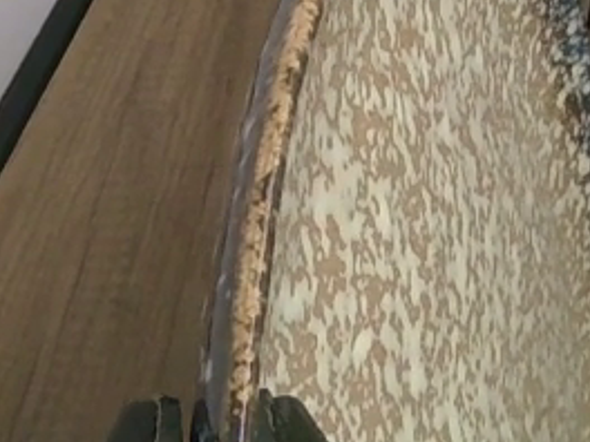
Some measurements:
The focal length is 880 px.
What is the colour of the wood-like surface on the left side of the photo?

The wood-like surface is brown.

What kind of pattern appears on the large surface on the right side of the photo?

It has an irregular mottled pattern of light, elongated flecks on a darker background.

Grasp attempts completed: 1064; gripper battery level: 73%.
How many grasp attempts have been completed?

1064 grasp attempts.

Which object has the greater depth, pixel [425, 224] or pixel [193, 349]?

pixel [193, 349]

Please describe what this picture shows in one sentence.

The picture shows a close, slightly blurry view of a brown wood-like surface beside a mottled cream and tan surface, with a grey and orange-tan strip running between them and dark gripper tips at the bottom edge.

